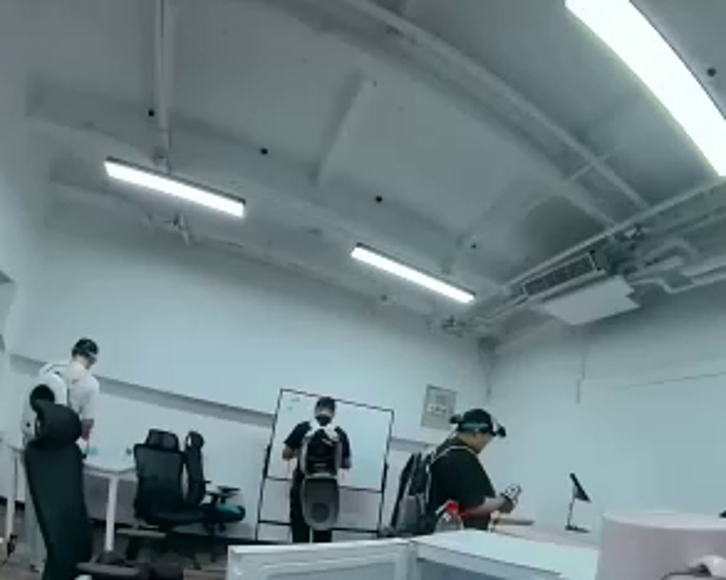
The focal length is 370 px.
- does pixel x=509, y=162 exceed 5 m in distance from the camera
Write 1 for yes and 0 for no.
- 0
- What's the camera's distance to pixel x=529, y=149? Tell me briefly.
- Estimated at 2.52 m.
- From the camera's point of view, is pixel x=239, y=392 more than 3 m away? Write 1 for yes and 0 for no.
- 1
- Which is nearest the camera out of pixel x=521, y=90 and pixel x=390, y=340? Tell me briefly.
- Going with pixel x=521, y=90.
